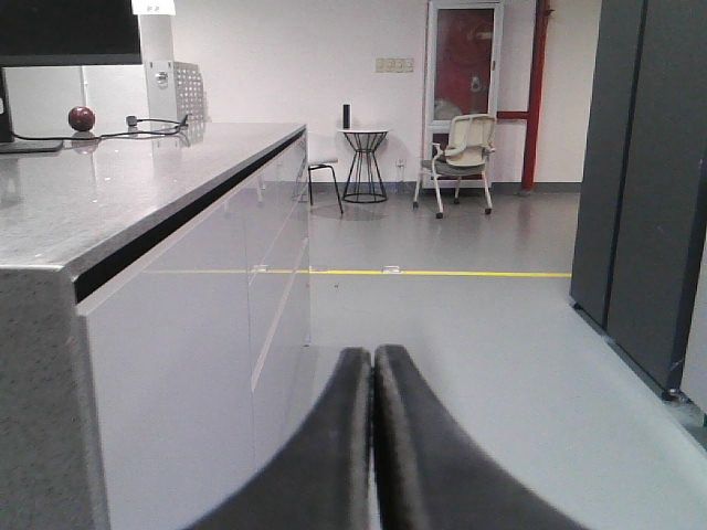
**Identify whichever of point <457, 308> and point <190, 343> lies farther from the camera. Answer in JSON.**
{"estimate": "point <457, 308>"}

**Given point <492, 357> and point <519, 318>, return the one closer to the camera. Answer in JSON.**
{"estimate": "point <492, 357>"}

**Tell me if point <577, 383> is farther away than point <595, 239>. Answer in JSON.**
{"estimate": false}

